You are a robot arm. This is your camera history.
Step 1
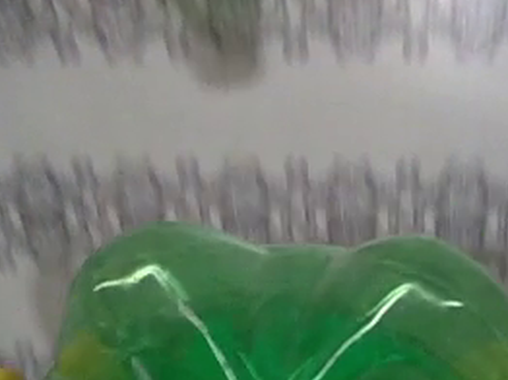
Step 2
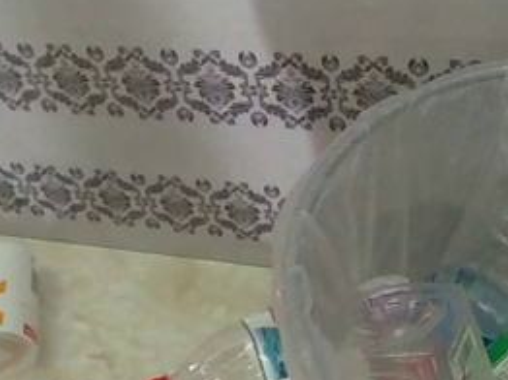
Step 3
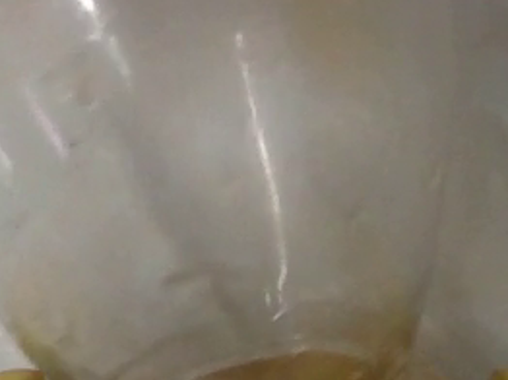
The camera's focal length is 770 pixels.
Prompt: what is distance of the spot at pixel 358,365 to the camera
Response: ~3.3in

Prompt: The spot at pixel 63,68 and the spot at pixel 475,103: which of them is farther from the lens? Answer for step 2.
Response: the spot at pixel 63,68

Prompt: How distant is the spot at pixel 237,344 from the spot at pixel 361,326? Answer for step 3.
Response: ~0.6in

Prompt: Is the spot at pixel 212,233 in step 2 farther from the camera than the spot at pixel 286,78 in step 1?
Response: yes

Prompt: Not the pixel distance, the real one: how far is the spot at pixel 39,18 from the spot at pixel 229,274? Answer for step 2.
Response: ~11.1in

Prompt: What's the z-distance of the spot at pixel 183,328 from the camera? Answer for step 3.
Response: ~3.1in

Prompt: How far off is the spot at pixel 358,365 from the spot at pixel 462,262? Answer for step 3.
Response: ~1.2in

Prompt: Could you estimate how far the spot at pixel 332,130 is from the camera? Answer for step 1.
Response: ~15.9in

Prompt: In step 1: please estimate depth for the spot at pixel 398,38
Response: ~14.7in

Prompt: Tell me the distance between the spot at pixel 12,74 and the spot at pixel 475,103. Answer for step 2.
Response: ~14.6in

